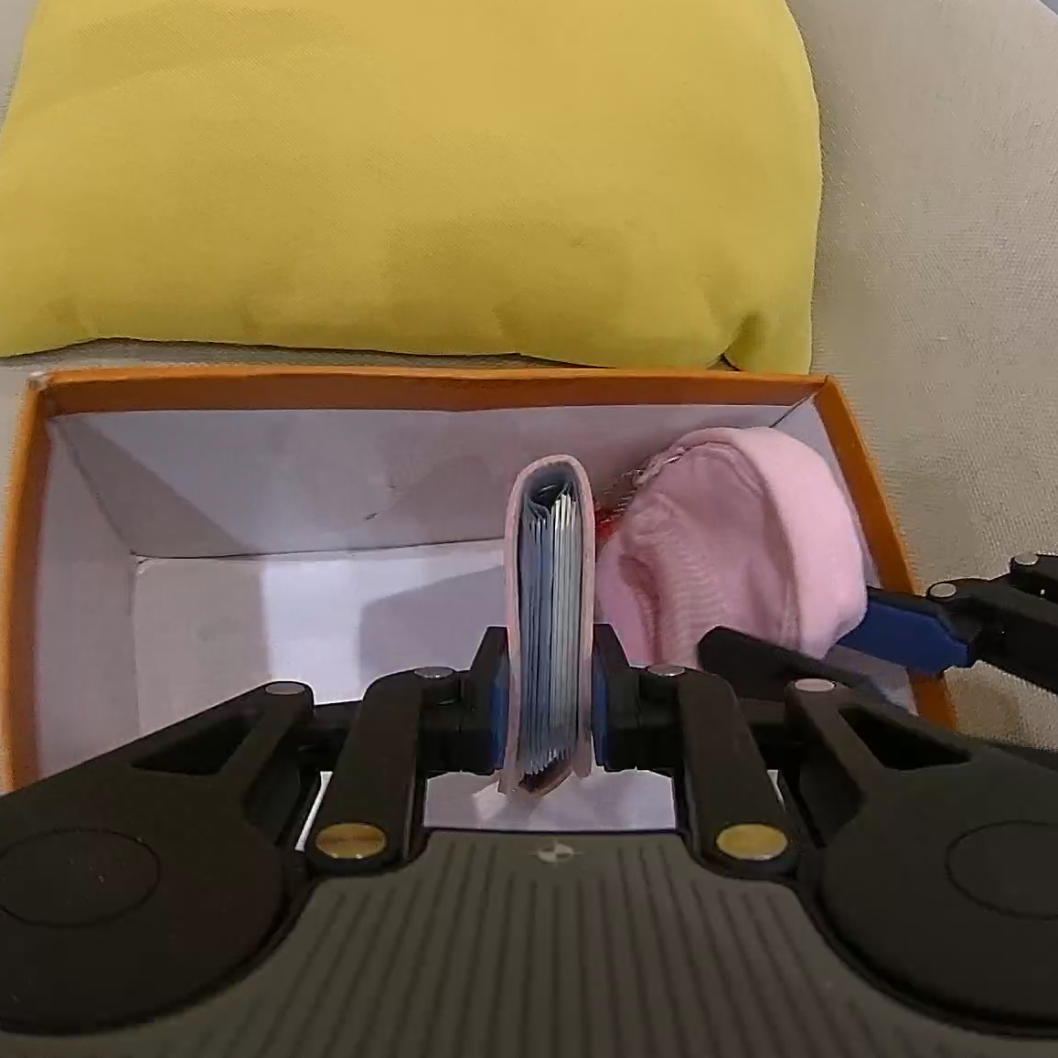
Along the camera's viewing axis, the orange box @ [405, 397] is 5.9 in out.
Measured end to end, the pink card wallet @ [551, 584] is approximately 2.8 in.
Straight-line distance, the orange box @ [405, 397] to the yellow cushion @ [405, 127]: 5.1 in.
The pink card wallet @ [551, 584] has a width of 0.7 in.
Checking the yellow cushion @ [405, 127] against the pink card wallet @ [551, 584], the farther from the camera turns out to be the yellow cushion.
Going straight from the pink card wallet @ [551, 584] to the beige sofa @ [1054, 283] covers 12.3 in.
